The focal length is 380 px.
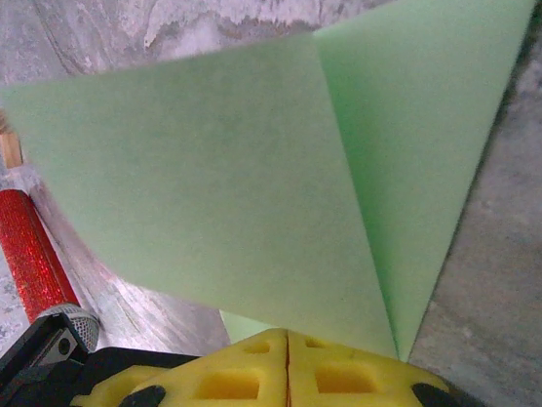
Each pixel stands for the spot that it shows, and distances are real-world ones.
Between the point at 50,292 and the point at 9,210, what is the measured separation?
12.7cm

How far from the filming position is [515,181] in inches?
1.80

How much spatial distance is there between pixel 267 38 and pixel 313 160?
0.025 meters

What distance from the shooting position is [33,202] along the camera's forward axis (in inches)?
16.83

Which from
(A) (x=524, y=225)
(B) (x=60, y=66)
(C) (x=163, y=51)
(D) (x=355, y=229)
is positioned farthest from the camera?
(B) (x=60, y=66)

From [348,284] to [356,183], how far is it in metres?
0.021

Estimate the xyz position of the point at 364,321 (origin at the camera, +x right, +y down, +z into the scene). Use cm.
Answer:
(1.8, 2.3, 7.3)

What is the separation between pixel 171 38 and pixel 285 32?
0.144ft

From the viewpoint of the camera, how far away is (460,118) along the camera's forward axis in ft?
0.160

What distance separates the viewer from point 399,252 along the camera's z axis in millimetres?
63

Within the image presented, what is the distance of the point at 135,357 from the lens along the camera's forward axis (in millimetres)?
121

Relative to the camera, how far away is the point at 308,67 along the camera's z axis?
63 mm

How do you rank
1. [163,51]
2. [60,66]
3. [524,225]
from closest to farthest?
1. [524,225]
2. [163,51]
3. [60,66]

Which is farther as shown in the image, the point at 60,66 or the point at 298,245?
the point at 60,66

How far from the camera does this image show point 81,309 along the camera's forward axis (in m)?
0.324

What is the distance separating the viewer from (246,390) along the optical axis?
0.239ft

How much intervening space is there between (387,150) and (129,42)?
0.315 feet

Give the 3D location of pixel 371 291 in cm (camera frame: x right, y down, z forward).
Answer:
(1.9, 1.6, 6.9)

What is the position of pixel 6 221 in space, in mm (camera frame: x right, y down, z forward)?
(-268, 18, 393)

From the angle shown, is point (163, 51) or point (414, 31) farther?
point (163, 51)

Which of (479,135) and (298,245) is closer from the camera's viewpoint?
(479,135)

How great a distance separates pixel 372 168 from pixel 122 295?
0.209 meters

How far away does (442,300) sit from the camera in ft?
0.195
